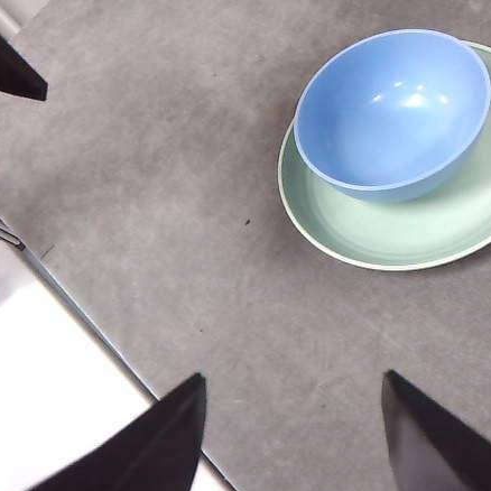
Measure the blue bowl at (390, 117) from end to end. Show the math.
Real span ~ 13.5 cm
Edges: (346, 191), (437, 31)
Apparent span = sqrt((437 - 346)**2 + (191 - 31)**2) = 184 px
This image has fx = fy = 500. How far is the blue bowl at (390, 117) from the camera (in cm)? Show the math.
Distance = focal length * real span / apparent span = 500 * 13.5 / 184 = 36.7 cm
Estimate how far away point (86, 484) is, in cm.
7.5
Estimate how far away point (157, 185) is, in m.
0.478
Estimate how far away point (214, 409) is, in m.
0.371
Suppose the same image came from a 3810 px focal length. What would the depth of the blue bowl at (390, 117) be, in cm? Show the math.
Distance = focal length * real span / apparent span = 3810 * 13.5 / 184 = 279.5 cm
